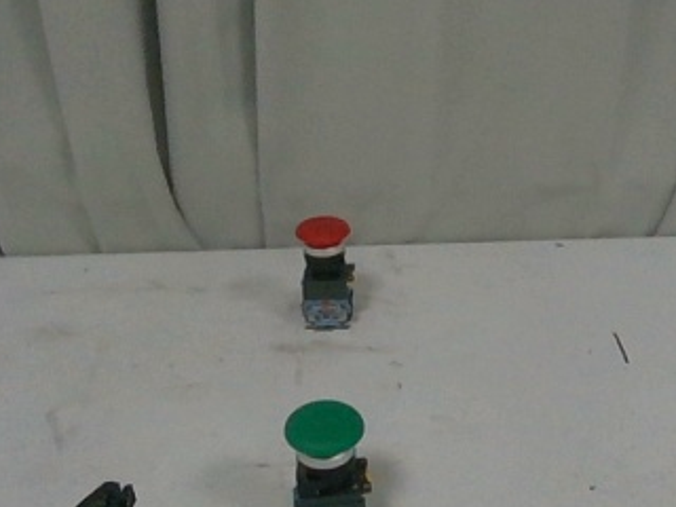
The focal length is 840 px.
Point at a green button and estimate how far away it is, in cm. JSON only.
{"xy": [322, 429], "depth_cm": 39.3}
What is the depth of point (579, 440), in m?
0.50
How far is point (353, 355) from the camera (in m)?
0.58
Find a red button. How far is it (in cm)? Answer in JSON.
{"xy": [322, 233], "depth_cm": 57.7}
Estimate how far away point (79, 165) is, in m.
0.65
